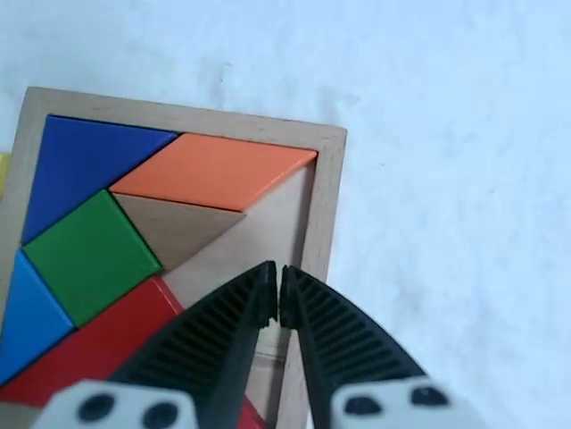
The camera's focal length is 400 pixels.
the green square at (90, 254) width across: 3.7 centimetres
